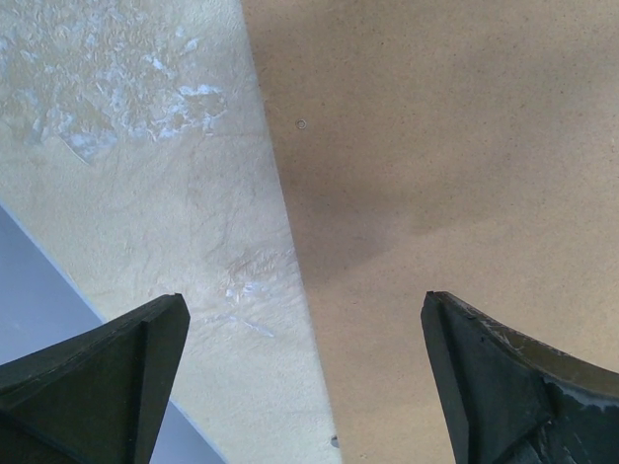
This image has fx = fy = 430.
The thin brown backing board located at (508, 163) is to the right of the end effector, true? (Y/N) -> Y
